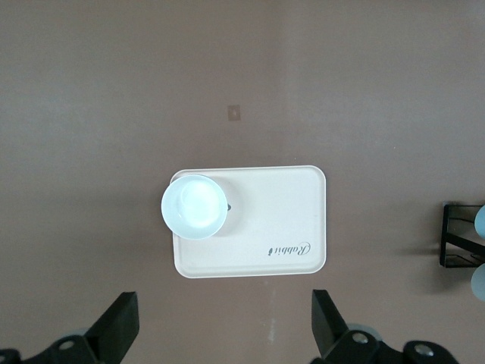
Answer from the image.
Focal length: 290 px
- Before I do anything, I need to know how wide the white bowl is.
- approx. 4.7 inches
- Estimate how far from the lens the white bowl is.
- approx. 22.5 inches
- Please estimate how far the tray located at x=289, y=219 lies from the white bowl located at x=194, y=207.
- approx. 7.5 inches
